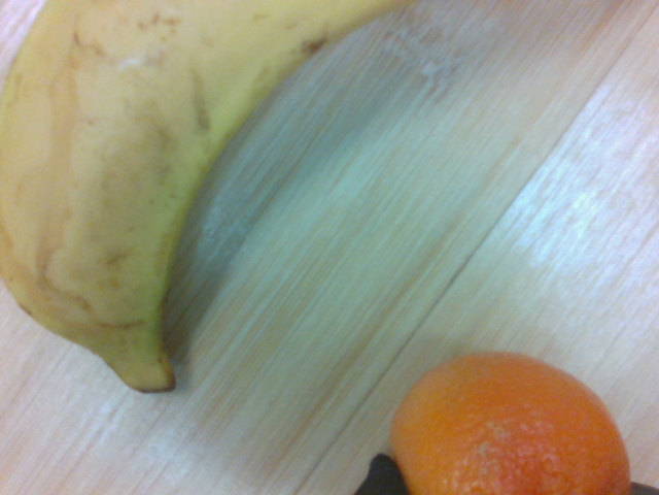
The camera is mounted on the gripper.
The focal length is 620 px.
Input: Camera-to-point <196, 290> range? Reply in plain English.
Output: The estimated depth of point <196, 290> from the camera is 0.212 meters.
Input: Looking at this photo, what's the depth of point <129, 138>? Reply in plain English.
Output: Measured from the camera, point <129, 138> is 0.148 meters away.
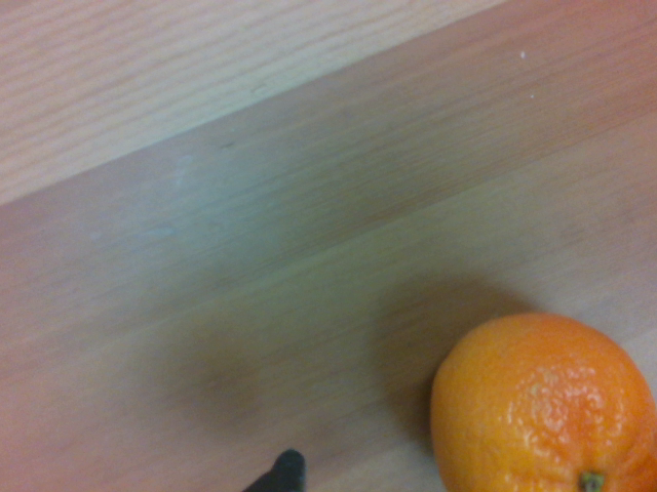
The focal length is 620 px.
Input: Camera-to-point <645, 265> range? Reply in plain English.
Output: The estimated depth of point <645, 265> from the camera is 0.164 meters.
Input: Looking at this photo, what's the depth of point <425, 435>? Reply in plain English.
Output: Measured from the camera, point <425, 435> is 0.162 meters away.
